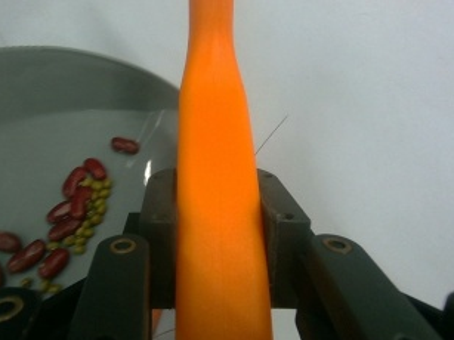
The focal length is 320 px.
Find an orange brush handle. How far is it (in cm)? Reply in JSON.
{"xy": [222, 293], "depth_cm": 7.4}
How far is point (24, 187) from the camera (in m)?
0.162
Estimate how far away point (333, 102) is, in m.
0.183
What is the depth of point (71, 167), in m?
0.167
